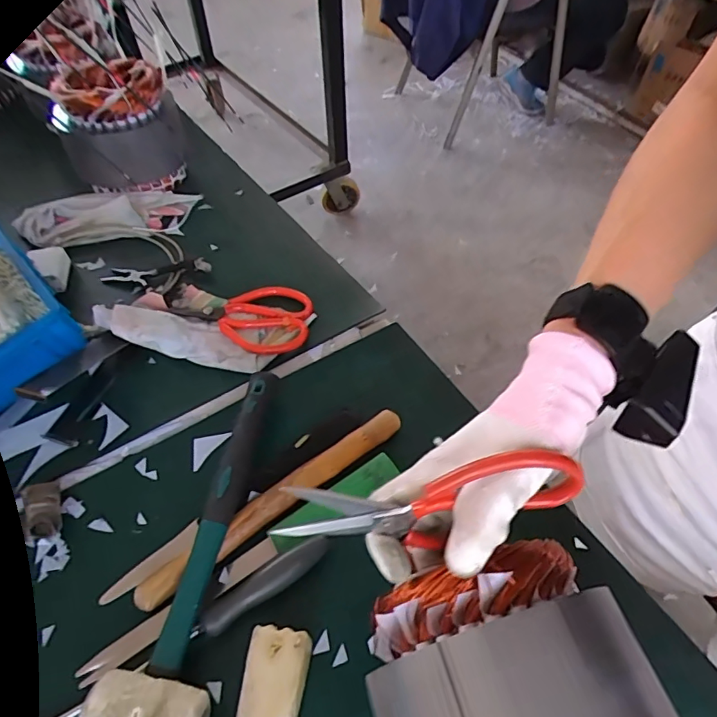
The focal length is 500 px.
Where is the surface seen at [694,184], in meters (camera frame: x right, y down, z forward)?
(0.197, -0.102, 0.292)

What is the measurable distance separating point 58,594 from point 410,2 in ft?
7.41

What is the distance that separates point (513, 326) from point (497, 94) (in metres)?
1.46

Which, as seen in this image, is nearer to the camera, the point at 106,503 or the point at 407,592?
the point at 407,592

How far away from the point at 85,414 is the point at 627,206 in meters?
0.47

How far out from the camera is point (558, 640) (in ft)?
0.75

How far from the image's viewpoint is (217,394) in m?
0.48

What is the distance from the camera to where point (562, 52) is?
2088 mm

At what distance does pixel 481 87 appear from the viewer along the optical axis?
221.1 cm

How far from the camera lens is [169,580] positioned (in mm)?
371

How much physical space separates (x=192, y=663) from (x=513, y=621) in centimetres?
24.0

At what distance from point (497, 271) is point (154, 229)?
119.1 centimetres

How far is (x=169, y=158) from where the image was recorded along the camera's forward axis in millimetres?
636

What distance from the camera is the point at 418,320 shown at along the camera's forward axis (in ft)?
4.67

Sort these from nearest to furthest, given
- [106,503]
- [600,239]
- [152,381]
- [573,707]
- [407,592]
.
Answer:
[573,707] < [407,592] < [600,239] < [106,503] < [152,381]

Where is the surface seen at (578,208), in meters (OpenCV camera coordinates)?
(0.791, -0.539, 1.791)

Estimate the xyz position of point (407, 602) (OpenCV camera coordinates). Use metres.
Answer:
(0.026, 0.131, 0.266)

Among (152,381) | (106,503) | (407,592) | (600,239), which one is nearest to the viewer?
(407,592)

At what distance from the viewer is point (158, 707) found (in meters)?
0.30

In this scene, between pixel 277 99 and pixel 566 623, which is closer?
pixel 566 623

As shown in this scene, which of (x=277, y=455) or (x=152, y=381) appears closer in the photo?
(x=277, y=455)

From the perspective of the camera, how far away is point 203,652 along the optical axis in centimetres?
35.4

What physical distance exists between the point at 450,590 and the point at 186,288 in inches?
16.65
